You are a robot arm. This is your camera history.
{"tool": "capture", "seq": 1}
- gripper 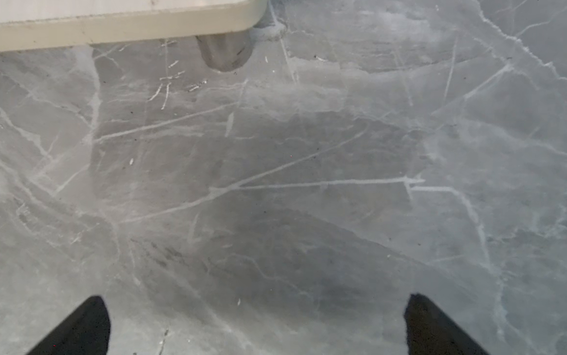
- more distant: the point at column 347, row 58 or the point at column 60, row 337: the point at column 347, row 58
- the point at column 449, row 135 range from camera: 16 centimeters
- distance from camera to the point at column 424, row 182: 16 centimeters
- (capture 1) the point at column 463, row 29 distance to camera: 17 centimeters
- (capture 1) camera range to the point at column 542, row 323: 16 centimeters
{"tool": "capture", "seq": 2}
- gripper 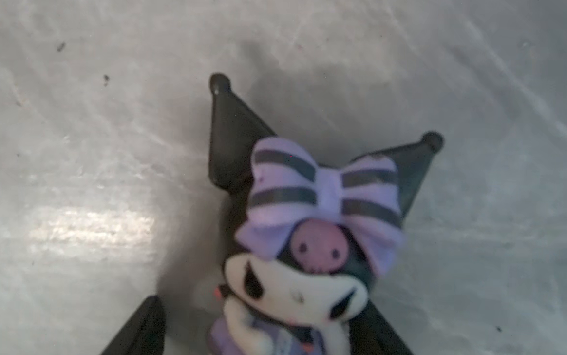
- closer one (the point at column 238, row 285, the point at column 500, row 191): the point at column 238, row 285
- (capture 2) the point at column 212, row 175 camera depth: 7 centimeters
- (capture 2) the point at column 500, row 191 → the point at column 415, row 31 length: 5 centimeters
